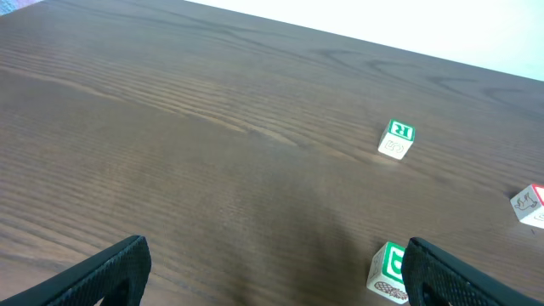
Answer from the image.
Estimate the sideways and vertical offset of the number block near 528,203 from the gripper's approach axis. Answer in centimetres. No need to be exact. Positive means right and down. (26, 10)
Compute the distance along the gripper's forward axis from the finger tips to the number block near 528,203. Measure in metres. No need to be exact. 0.16
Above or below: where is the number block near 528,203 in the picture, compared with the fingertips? above
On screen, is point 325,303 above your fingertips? no
